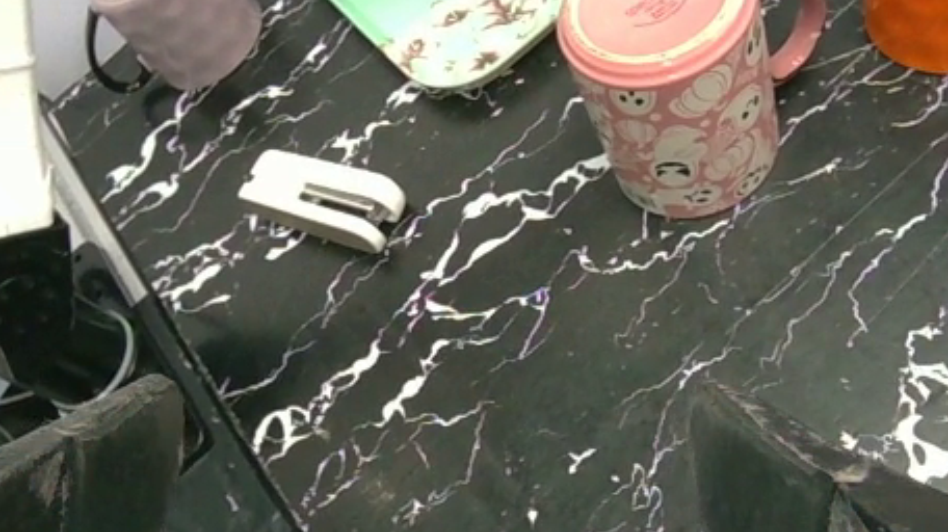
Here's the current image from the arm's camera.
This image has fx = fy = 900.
**What is the separation between the fingertips and the mug seen at [674, 63]? Answer in mm. Roughly is fine.**
About 257 mm from the mug seen at [674, 63].

